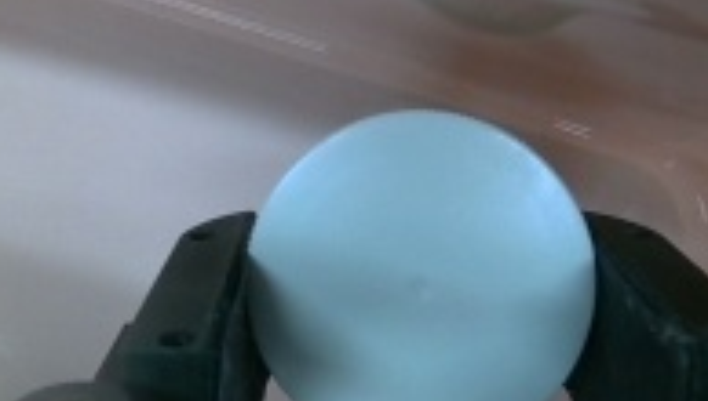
1. I want to know how far the pale blue ball seen at x=417, y=278 is from the camera.
[1] 194mm
[2] 41mm
[3] 89mm
[3]
2. I want to know how far the surface at x=118, y=143 is from the camera.
[1] 343mm
[2] 99mm
[3] 184mm
[3]
3. I want to know how far the surface at x=600, y=107 is from the camera.
[1] 171mm
[2] 348mm
[1]
4. I want to know how far the surface at x=534, y=92 is from the camera.
[1] 174mm
[2] 89mm
[1]
5. I want to know how far the surface at x=363, y=5 is from the camera.
[1] 337mm
[2] 85mm
[3] 42mm
[4] 169mm
[4]
6. I want to know how far the surface at x=352, y=238 is from the camera.
[1] 170mm
[2] 90mm
[2]
